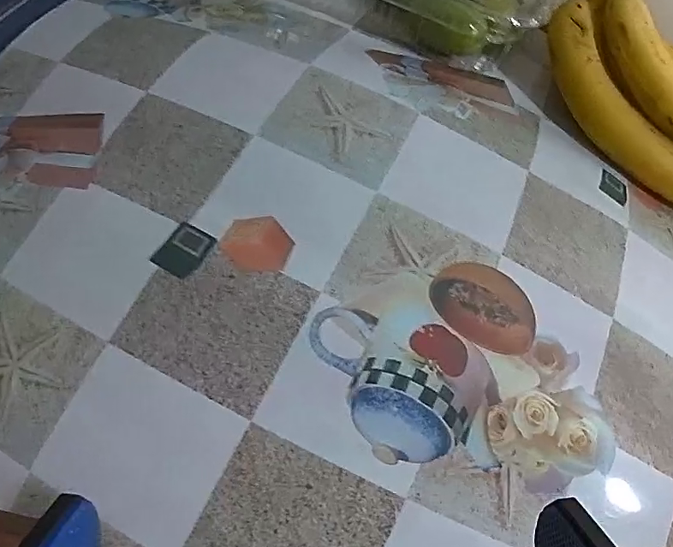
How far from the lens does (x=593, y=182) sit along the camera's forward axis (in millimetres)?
277

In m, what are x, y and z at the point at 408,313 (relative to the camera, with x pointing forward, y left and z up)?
(0.219, -0.030, -0.017)

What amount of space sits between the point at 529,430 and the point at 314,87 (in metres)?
0.202

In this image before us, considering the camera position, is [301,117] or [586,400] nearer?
[586,400]

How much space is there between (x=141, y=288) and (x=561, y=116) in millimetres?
266

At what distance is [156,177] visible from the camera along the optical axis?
233mm

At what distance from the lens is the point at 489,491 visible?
0.619 ft

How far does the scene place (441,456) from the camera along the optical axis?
0.632 feet

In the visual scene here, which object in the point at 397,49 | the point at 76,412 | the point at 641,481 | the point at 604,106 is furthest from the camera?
the point at 397,49

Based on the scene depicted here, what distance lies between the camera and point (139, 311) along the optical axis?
0.202 meters

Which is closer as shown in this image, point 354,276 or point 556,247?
point 354,276

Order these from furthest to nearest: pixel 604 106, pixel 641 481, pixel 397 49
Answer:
1. pixel 397 49
2. pixel 604 106
3. pixel 641 481

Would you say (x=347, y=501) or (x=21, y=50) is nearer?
(x=347, y=501)

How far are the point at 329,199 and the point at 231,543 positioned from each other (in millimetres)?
153

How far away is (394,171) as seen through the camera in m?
0.254

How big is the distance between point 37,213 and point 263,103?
0.410 ft

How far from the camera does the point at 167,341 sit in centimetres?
19.8

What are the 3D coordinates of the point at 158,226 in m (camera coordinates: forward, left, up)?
(0.221, 0.077, 0.022)

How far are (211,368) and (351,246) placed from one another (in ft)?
0.265

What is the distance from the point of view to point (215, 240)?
0.222 meters

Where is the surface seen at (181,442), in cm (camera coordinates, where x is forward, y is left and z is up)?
(18.0, 5.7, -6.1)

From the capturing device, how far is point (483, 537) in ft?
0.589

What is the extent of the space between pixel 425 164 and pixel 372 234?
54mm
